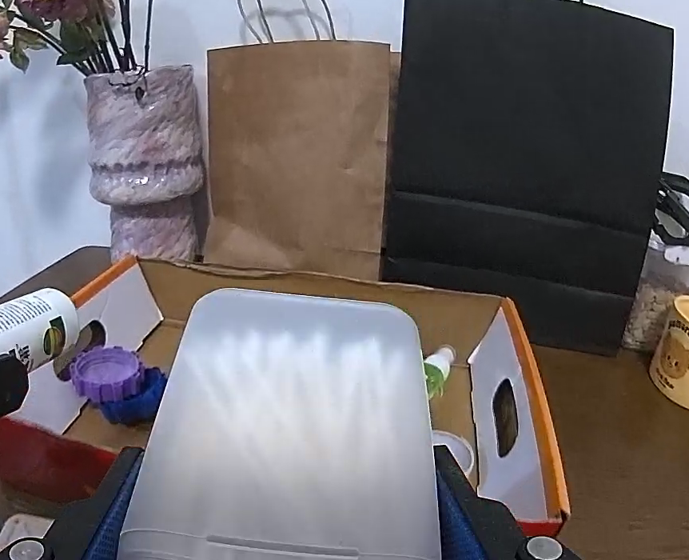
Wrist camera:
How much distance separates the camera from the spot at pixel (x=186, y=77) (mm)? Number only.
472

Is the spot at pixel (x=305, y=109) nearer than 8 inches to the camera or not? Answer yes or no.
no

